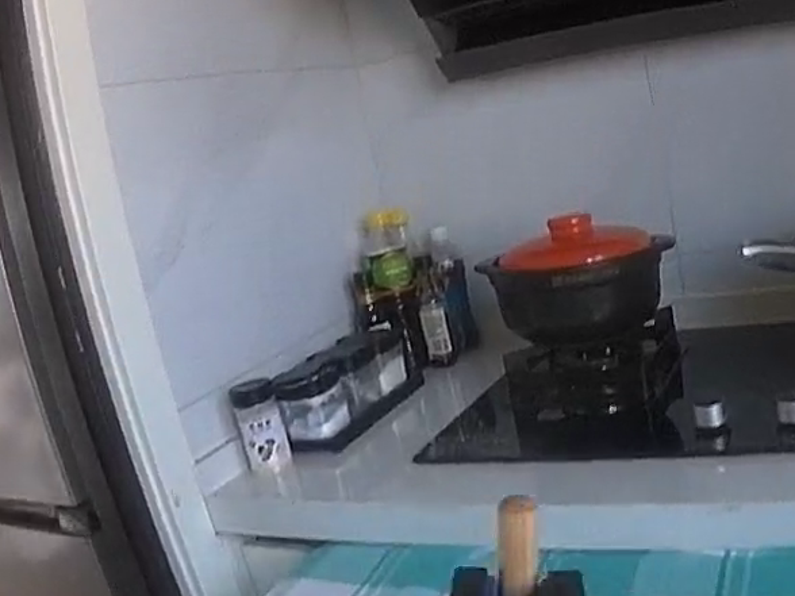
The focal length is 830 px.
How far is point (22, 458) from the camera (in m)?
1.008
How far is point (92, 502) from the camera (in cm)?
97.2
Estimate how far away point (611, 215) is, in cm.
125.7
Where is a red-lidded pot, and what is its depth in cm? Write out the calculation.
Pixel: (580, 280)
Opposite edges: (554, 344), (584, 213)
Apparent span = √((584 − 554)² + (344 − 213)²) = 134 px
True span ≈ 16.6 cm
Depth = focal length × true span ÷ apparent span = 830 × 16.6 ÷ 134 = 102.8 cm
